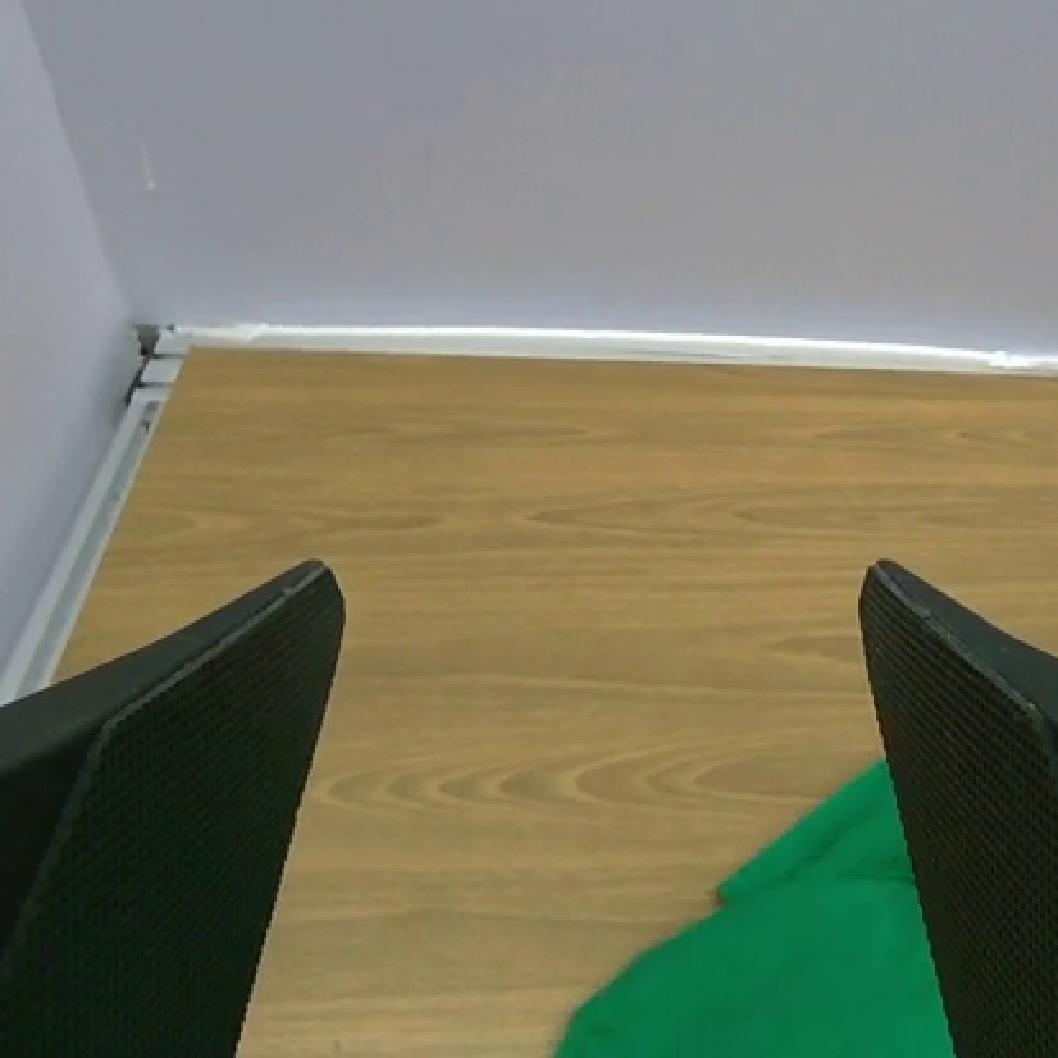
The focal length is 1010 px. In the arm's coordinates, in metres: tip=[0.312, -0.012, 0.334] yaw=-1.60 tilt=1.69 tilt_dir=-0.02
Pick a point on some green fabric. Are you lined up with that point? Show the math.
Green fabric: pixel (810, 964)
Spot straight below the gripper: below the image
Error right in the image ≈ 0.103 m
Error up in the image ≈ 0.058 m
Image right, in the arm's axes = (cos(yaw), sin(yaw)) = (cos(-1.60), sin(-1.60)) = (-0.029, -1.000)
Image up, in the arm's axes = (-sin(yaw), cos(yaw)) = (1.000, -0.029)
Move = error right · image right + error up · image up = 0.103 · (-0.029, -1.000) + 0.058 · (1.000, -0.029) = (0.055, -0.105) m
New position = tip + move = (0.312, -0.012) + (0.055, -0.105) = (0.367, -0.117) m
Distance to move = √(0.055² + (-0.105)²) = 0.119 m
Lined up (within 0.02 m)? 0.119 ≥ 0.02, so no
